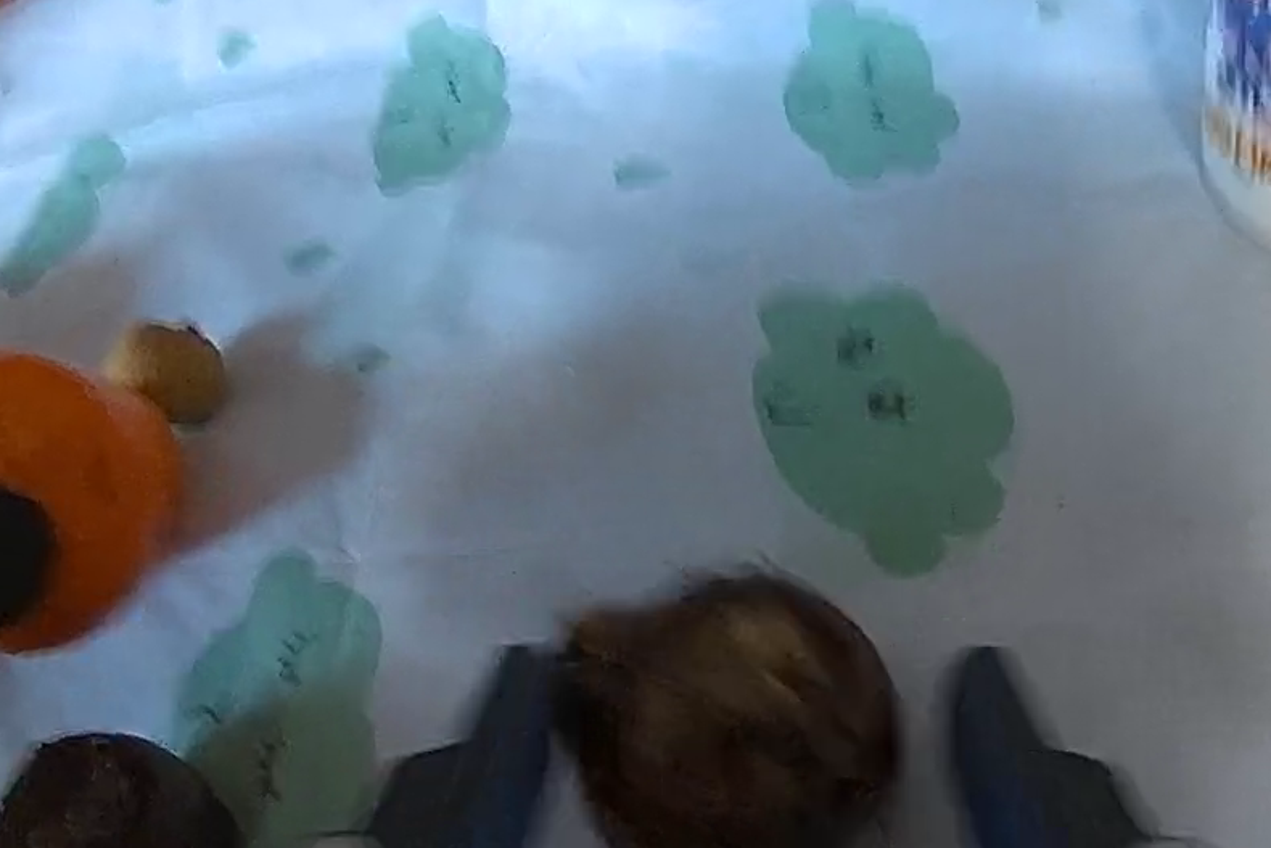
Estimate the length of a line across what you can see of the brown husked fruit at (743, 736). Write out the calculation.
True span ≈ 3.9 cm
Edge pixels: (580, 785), (893, 692)
Span in the image = √((893 - 580)² + (785 - 692)²) = 327 px
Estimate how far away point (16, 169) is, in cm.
28.5
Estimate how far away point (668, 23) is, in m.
0.262
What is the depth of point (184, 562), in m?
0.170
